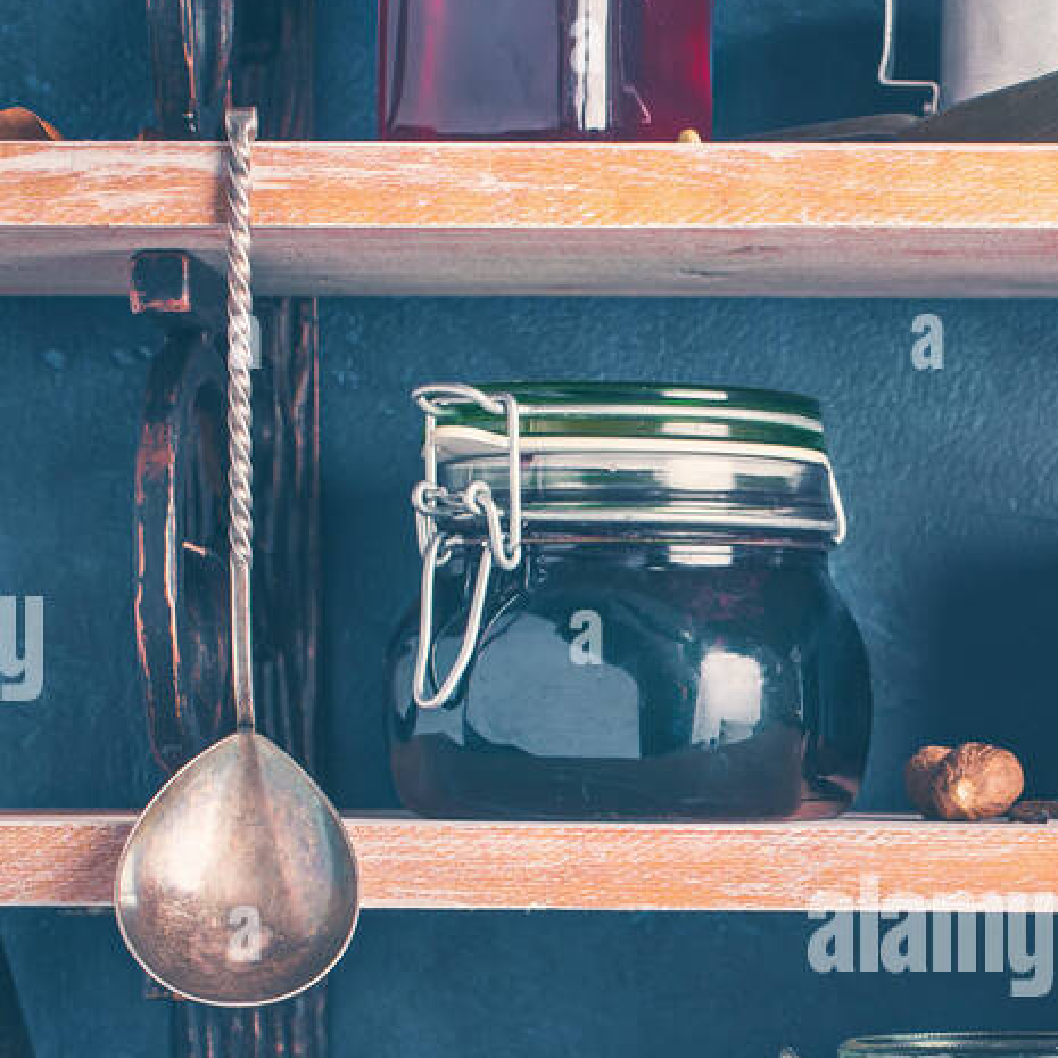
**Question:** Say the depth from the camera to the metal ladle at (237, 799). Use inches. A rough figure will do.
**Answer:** about 43 in

